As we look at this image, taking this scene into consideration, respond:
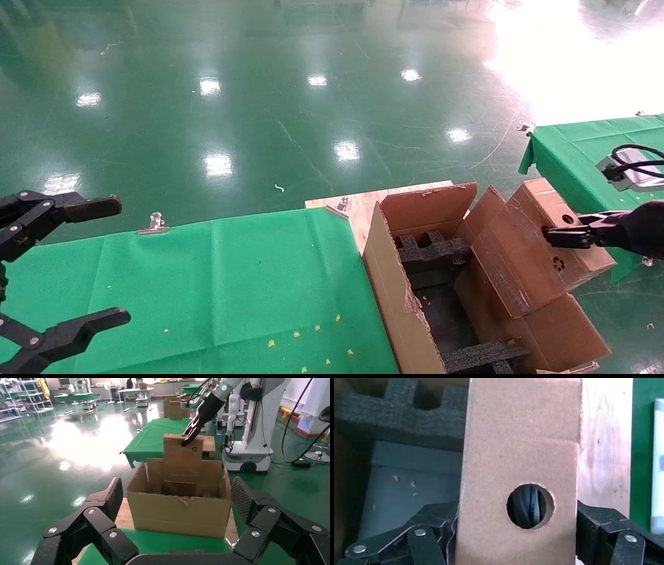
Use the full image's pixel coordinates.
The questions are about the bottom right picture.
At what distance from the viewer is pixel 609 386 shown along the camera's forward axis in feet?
4.010

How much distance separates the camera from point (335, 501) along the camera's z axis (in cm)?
47.4

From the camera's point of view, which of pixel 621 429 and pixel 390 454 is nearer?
pixel 390 454

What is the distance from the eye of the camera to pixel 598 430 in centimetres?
119.3

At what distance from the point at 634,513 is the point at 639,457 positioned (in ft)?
0.735

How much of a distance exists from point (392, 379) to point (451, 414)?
9.9cm

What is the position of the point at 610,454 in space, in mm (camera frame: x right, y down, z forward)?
(425, -64, 1187)

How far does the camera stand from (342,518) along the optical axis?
0.490 metres

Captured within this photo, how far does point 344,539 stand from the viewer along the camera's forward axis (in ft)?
1.631

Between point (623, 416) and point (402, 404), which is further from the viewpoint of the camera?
point (623, 416)

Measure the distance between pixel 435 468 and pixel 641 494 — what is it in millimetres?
983

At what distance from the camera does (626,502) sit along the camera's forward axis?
1.173 metres

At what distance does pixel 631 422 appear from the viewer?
3.999 feet

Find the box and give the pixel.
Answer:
(523, 474)

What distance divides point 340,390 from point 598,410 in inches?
38.43

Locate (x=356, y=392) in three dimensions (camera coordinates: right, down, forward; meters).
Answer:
(-0.231, -0.128, 0.499)

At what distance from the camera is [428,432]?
0.439m

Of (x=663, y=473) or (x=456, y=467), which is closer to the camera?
(x=456, y=467)
